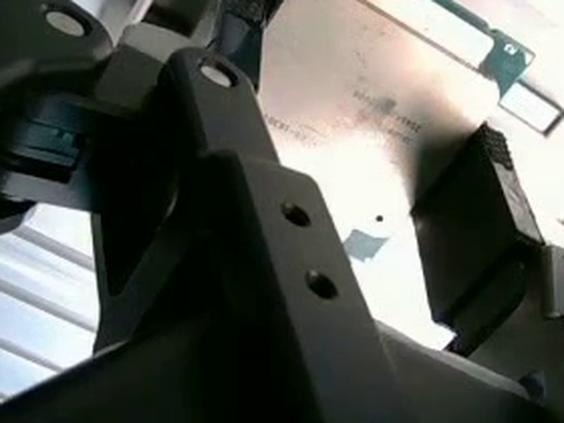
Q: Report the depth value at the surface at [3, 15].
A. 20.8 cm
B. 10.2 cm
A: B
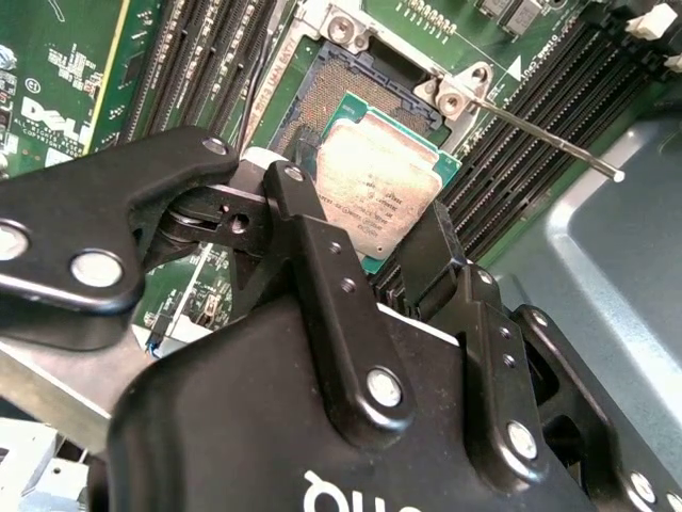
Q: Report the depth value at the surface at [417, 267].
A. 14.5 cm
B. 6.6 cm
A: A
